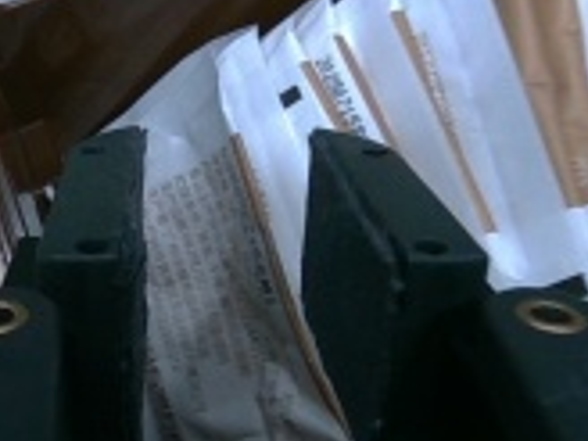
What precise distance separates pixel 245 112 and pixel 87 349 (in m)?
0.063

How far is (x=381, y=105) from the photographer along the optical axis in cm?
12.9

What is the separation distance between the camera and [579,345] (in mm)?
73

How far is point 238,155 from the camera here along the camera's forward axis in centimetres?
12.6

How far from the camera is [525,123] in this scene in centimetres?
12.3

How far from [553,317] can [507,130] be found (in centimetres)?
5.0

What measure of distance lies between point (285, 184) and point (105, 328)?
53mm

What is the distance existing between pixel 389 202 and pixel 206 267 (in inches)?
1.56

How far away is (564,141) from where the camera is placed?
120mm

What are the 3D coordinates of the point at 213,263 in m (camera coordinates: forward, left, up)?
(0.119, 0.013, -0.007)

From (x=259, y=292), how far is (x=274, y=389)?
15 millimetres

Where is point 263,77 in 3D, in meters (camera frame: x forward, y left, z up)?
(0.131, 0.005, 0.024)

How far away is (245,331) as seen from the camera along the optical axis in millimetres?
118

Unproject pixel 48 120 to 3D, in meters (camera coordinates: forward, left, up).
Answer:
(0.142, 0.046, 0.019)

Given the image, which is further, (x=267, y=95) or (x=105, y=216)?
(x=267, y=95)

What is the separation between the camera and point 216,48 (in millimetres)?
139

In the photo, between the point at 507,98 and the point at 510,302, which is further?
the point at 507,98

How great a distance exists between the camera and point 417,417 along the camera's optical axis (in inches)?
3.31

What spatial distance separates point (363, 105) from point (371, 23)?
0.054 ft

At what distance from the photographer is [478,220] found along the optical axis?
0.119m
